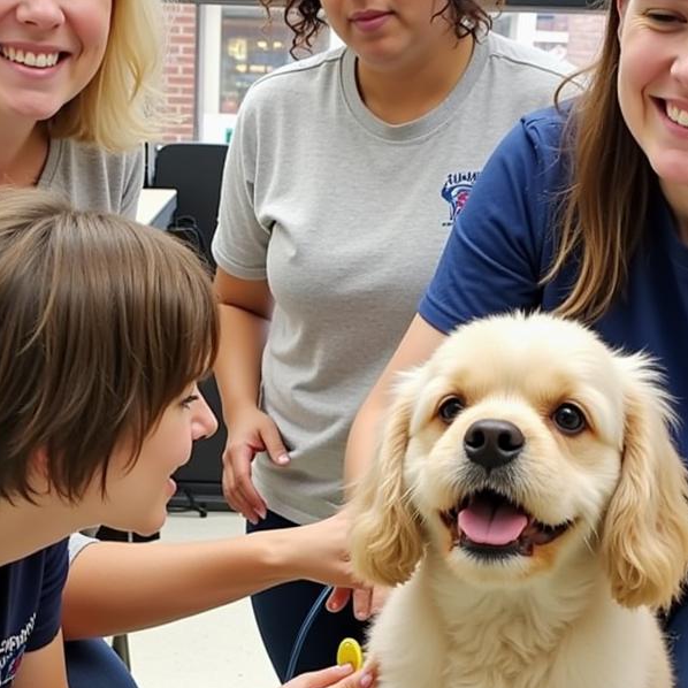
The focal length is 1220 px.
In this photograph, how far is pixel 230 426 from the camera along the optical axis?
1.95 meters

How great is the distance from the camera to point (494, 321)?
1.13 m

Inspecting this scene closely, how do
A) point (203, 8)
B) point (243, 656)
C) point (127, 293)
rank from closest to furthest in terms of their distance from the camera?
1. point (127, 293)
2. point (243, 656)
3. point (203, 8)

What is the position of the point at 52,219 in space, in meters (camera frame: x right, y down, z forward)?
(-0.25, -0.11, 1.02)

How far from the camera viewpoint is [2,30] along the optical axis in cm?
155

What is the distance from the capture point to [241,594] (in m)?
1.47

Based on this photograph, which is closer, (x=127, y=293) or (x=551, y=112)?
(x=127, y=293)

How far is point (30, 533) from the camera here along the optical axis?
106cm

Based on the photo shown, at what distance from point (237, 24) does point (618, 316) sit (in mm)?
3047

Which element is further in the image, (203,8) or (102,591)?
(203,8)

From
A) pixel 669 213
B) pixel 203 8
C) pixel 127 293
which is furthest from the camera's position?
pixel 203 8

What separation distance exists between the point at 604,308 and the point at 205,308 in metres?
0.50

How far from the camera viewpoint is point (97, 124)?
1747 mm

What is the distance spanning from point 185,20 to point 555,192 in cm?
295

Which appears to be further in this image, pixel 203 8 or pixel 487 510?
pixel 203 8

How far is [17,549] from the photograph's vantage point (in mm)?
1070

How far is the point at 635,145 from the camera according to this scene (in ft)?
4.52

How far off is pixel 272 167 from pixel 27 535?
3.08 ft

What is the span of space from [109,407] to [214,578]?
0.52m

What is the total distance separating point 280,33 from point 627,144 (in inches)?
106

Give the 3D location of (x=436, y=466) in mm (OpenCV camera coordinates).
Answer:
(80, 107, 1066)

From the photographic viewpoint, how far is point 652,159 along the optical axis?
4.23ft

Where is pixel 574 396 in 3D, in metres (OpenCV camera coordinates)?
(0.20, 0.05, 1.09)
